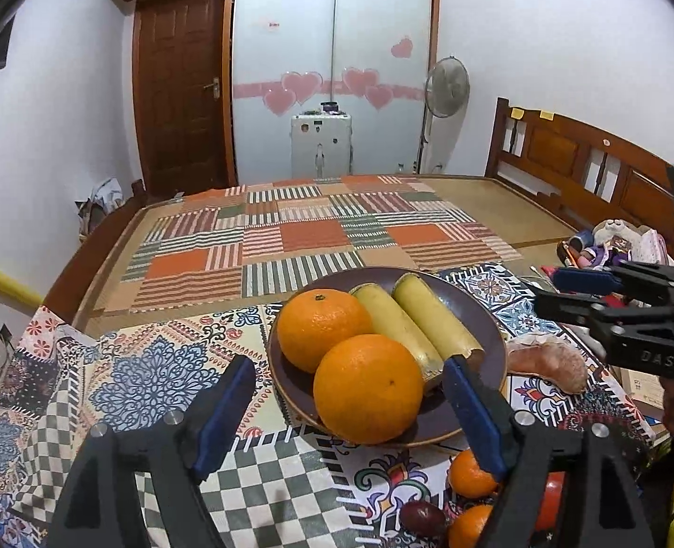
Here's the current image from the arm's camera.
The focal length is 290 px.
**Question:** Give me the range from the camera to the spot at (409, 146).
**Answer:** 2.120 m.

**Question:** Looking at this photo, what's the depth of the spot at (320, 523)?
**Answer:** 0.125 m.

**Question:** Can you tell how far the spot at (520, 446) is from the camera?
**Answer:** 0.054 m.

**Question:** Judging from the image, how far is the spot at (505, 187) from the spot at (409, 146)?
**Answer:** 0.964 m.

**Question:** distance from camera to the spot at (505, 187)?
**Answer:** 1.408 m.

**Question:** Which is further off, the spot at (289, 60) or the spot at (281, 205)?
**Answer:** The spot at (289, 60).

